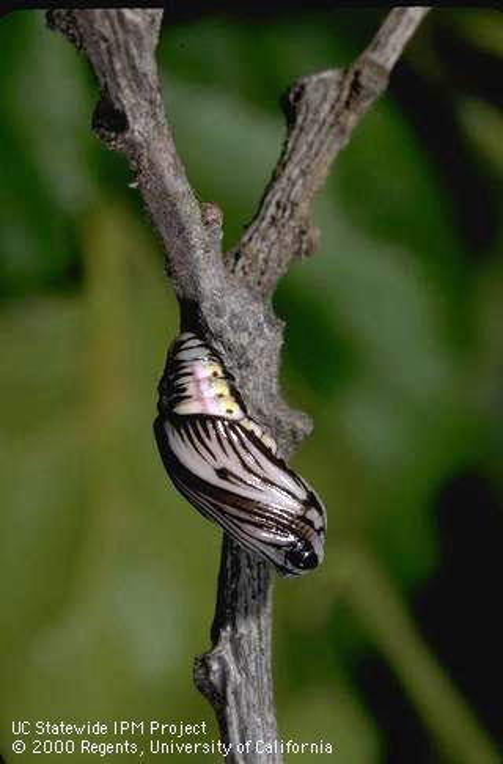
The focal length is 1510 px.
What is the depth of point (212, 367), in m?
0.118
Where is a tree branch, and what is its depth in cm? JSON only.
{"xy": [315, 150], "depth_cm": 12.7}
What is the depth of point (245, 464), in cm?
12.1
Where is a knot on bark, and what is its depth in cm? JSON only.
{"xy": [109, 120], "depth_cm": 10.7}
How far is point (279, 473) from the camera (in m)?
0.122
